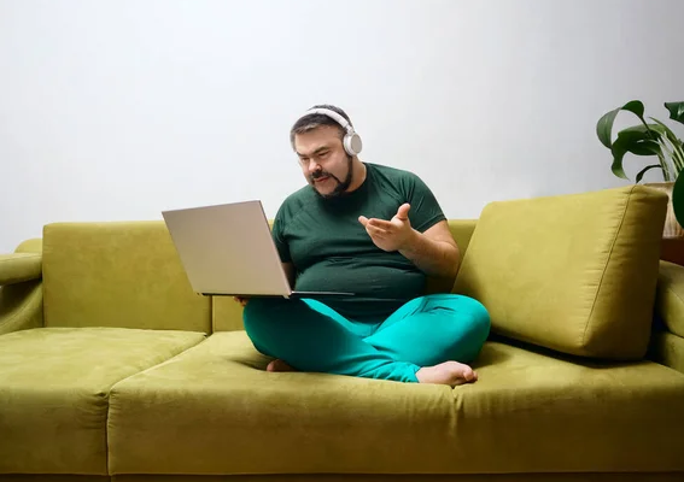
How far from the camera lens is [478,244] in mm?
1542

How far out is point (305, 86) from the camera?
6.49ft

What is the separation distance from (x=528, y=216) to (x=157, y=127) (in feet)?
4.41

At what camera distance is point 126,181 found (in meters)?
2.03

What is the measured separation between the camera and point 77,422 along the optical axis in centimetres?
107

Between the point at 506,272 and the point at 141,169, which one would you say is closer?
the point at 506,272

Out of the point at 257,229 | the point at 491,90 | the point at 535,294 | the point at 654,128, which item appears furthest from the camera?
the point at 491,90

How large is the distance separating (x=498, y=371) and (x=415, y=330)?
0.63ft

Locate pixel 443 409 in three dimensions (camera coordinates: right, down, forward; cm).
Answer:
(19, 31, 102)

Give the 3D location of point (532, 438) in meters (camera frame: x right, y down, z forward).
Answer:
(0.35, 0.36, 1.02)

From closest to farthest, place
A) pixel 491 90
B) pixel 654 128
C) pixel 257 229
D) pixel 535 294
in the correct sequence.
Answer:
1. pixel 257 229
2. pixel 535 294
3. pixel 654 128
4. pixel 491 90

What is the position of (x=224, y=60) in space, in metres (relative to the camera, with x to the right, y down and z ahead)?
(-0.42, -0.65, 2.00)

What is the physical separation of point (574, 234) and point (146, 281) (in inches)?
48.9

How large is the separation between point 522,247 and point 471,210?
2.08ft

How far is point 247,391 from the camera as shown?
3.47 ft

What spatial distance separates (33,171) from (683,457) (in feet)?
7.08

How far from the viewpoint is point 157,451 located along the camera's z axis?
1.05m

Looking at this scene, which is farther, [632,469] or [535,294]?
[535,294]

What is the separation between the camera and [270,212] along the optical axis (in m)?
1.99

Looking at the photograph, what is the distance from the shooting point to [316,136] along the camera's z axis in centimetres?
146

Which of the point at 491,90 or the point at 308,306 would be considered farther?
the point at 491,90

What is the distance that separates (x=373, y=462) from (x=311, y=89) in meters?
1.35

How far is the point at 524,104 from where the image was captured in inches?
76.2
